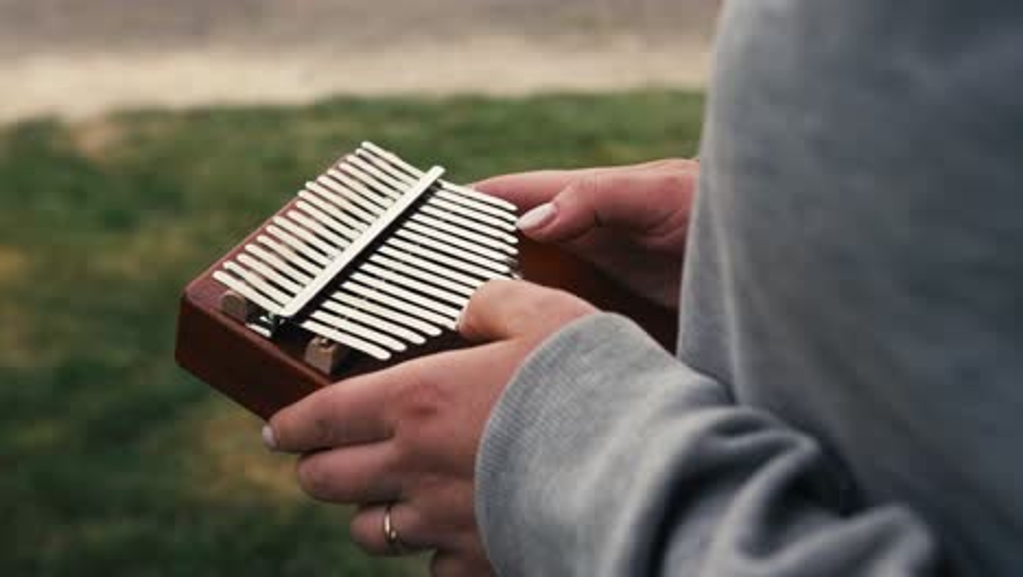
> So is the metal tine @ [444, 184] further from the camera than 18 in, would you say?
yes
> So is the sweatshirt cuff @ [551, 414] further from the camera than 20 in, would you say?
yes
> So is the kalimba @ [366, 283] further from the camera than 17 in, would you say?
yes
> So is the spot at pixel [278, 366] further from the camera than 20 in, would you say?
yes
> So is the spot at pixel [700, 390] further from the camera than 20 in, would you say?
yes
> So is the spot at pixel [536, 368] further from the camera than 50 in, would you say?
no
